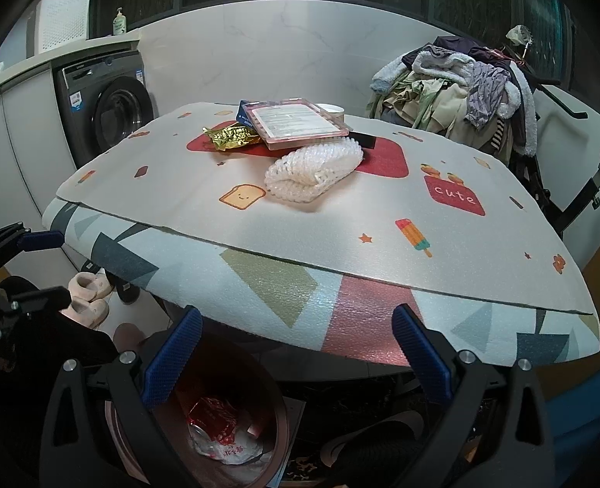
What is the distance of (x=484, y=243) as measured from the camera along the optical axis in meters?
0.219

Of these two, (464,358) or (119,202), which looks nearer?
(464,358)

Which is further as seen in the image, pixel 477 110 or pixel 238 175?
pixel 477 110

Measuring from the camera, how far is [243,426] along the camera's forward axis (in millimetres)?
370

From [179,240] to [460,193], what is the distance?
374 mm

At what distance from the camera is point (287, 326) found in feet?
0.540

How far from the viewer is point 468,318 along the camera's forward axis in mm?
157

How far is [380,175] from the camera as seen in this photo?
1.007 feet

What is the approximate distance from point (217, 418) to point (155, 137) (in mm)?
611

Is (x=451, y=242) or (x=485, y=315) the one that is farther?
(x=451, y=242)

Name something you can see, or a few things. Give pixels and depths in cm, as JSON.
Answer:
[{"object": "mat-covered bench", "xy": [336, 234], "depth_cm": 22.0}]

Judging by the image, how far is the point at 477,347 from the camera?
141 mm

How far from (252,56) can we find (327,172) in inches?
45.58

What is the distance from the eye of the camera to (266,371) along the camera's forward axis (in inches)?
11.11

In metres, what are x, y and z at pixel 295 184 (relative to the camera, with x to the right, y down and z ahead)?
(-0.004, -0.060, 0.237)

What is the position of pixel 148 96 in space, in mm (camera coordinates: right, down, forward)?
(-828, -805, 916)

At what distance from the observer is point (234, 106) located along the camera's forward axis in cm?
58.8

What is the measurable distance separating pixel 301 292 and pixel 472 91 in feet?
2.959
